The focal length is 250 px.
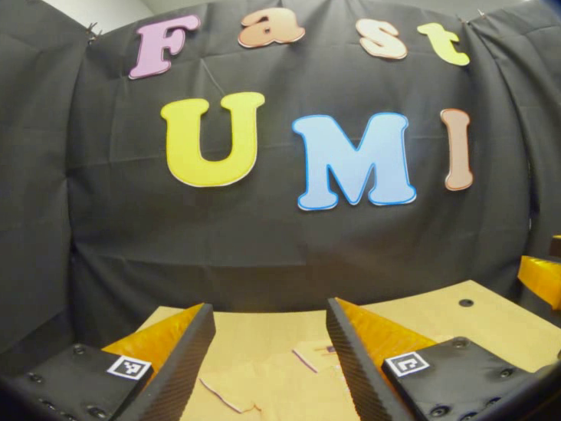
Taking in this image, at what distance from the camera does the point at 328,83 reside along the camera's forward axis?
762 millimetres

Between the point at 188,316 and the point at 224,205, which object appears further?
the point at 224,205

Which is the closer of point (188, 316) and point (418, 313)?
point (188, 316)

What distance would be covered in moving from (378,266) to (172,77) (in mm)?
1146

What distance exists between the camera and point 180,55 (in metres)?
0.824

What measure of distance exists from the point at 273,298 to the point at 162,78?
107.3 cm

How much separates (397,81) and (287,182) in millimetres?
622

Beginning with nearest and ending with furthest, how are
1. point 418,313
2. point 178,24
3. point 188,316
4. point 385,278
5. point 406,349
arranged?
point 406,349
point 188,316
point 418,313
point 385,278
point 178,24

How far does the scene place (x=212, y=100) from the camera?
80.9 centimetres

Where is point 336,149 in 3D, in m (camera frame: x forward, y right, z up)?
(0.743, 0.181, 0.219)

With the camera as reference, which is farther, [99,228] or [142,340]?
[99,228]

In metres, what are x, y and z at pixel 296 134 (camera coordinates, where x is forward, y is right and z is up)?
(0.758, 0.055, 0.278)

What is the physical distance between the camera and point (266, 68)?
0.802 metres

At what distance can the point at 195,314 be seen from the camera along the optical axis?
5.32 inches

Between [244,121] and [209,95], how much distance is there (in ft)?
0.711

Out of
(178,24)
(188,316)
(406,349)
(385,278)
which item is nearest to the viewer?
(406,349)

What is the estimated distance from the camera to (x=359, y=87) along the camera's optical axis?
0.754 meters

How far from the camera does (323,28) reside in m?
0.760

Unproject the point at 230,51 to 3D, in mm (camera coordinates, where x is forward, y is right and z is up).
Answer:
(819, -207, 760)

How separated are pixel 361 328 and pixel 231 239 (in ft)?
2.222

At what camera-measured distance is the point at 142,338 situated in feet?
0.310

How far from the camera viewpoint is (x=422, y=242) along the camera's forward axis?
747mm

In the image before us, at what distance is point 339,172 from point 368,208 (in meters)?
0.159
